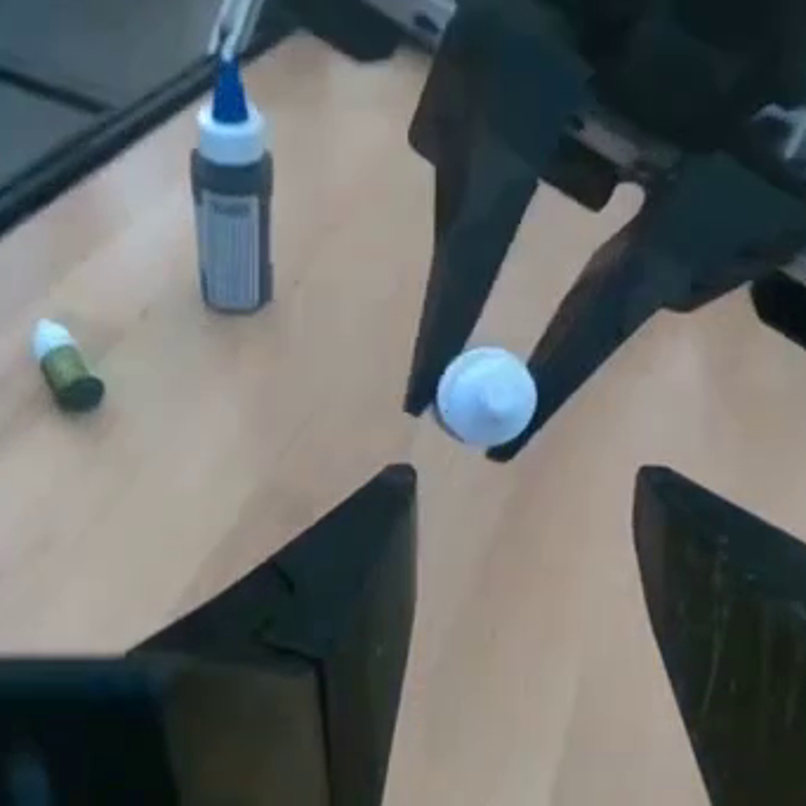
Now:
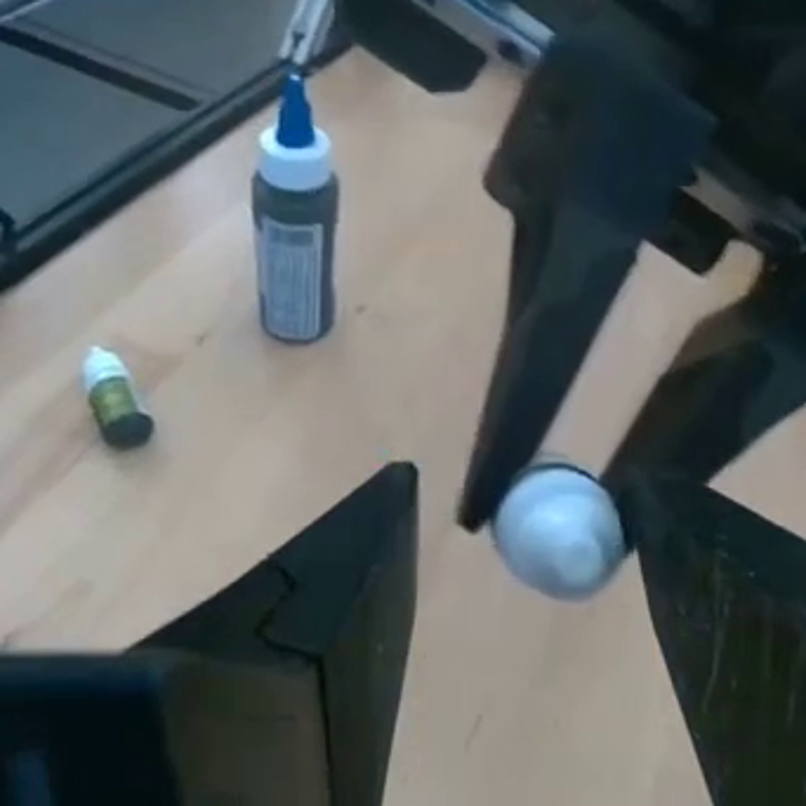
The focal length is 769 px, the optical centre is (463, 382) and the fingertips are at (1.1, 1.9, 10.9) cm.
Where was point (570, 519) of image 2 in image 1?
[494, 377]
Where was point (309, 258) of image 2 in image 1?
[247, 230]
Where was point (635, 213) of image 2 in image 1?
[533, 154]
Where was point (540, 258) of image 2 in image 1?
[460, 194]
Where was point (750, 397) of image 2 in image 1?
[630, 298]
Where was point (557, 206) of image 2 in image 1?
[471, 150]
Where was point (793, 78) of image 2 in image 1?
[650, 35]
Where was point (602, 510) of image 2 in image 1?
[521, 374]
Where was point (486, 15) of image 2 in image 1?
out of view
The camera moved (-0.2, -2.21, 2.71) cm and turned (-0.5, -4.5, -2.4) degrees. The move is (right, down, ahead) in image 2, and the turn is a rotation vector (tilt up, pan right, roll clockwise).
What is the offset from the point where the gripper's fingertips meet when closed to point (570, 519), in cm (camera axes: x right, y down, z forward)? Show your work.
In image 1: (494, 377)
Lens distortion: small
Corrected for the turn = (494, 377) rotated by (0.5, 4.5, 2.4) degrees = (555, 373)
Disparity in y = 373 - 519 = -146 px
Pixels from centre = 373 - 382 = -9 px
Depth = (focal length · move down - pixels from centre · move ahead) / disparity = (769 · (-2.21) - (-9) · 2.71) / (-146) = (-1699.49 - (-24.39)) / (-146) = -1675.1 / (-146) = 11.5 cm
Right of the camera = (x - centre x) · depth / focal length = (570 - 463) · 11.5 / 769 = 1.6 cm
Down from the camera = (y - centre y) · depth / focal length = (519 - 382) · 11.5 / 769 = 2.0 cm
From the fingertips = (right, down, depth) - fingertips = (1.6, 2.0, 11.5) - (1.1, 1.9, 10.9) = (0.5, 0.1, 0.6) cm
Between the fingers? yes
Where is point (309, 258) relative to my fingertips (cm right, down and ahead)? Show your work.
In image 1: (247, 230)
Lens distortion: small
Corrected for the turn = (247, 230) rotated by (0.5, 4.5, 2.4) degrees = (317, 218)
Disparity in y = 218 - 258 = -40 px
Pixels from centre = 218 - 382 = -164 px
Depth = (focal length · move down - pixels from centre · move ahead) / disparity = (769 · (-2.21) - (-164) · 2.71) / (-40) = (-1699.49 - (-444.44)) / (-40) = -1255.05 / (-40) = 31.4 cm
Right of the camera = (x - centre x) · depth / focal length = (309 - 463) · 31.4 / 769 = -6.3 cm
Down from the camera = (y - centre y) · depth / focal length = (258 - 382) · 31.4 / 769 = -5.1 cm
From the fingertips = (right, down, depth) - fingertips = (-6.3, -5.1, 31.4) - (1.1, 1.9, 10.9) = (-7.4, -7.0, 20.5) cm
Between the fingers? no
